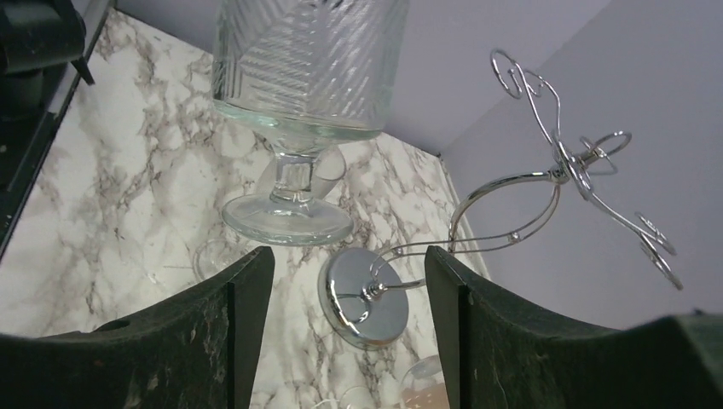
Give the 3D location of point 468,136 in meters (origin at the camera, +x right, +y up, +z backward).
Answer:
(0.260, 0.174, -0.917)

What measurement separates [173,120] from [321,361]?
1.203 ft

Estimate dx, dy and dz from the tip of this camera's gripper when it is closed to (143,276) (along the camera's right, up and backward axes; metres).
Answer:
(-0.214, -0.051, -0.217)

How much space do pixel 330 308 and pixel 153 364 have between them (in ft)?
1.37

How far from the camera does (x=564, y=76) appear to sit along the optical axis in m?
0.74

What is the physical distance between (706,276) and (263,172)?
639mm

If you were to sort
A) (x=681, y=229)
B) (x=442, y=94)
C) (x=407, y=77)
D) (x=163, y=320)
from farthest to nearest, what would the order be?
(x=442, y=94) → (x=407, y=77) → (x=681, y=229) → (x=163, y=320)

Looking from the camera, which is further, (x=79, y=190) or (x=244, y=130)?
(x=244, y=130)

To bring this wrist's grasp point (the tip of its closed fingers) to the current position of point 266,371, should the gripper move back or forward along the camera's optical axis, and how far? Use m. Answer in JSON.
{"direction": "forward", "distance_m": 0.241}

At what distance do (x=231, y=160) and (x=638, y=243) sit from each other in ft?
2.08

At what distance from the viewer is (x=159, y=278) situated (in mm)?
375

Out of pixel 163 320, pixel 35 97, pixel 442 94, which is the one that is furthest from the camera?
pixel 442 94

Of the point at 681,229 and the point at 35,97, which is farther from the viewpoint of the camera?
the point at 681,229

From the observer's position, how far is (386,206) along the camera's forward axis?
684 millimetres

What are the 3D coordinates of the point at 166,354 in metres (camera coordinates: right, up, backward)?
(-0.037, -0.028, -0.068)

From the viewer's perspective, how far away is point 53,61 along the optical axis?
32.0 centimetres

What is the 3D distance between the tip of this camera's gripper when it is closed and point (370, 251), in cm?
41.3

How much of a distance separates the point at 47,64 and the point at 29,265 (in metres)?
0.17

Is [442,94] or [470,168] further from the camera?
[470,168]

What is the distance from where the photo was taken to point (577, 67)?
725 millimetres

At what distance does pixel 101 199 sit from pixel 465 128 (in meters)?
0.78

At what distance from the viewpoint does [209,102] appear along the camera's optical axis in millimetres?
551

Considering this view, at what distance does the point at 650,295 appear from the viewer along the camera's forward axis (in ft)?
1.81

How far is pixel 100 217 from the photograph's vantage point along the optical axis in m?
0.37

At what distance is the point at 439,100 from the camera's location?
0.83 meters

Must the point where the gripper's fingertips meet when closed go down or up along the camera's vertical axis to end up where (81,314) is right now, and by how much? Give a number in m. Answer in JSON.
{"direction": "down", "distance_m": 0.075}

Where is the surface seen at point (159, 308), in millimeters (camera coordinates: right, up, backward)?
(-48, -24, -87)
